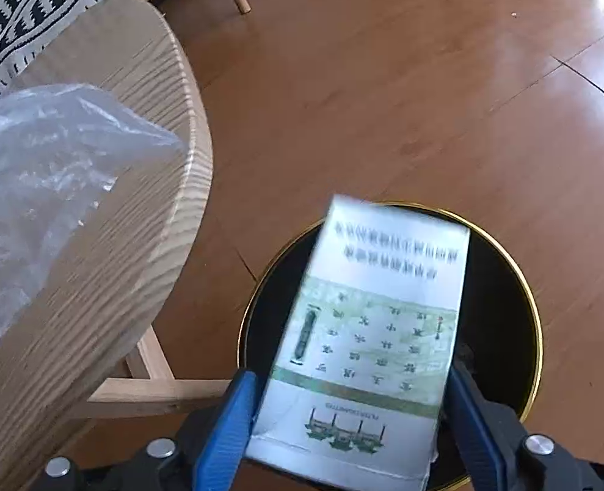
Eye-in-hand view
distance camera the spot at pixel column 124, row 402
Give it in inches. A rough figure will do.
11 inches
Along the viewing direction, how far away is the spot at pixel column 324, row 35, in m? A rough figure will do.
0.86 meters
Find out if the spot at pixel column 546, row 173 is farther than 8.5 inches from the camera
yes
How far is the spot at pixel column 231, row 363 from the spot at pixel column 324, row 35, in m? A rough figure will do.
0.80 meters
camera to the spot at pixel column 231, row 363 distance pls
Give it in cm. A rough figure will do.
58 centimeters
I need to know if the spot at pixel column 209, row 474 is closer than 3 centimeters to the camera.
no
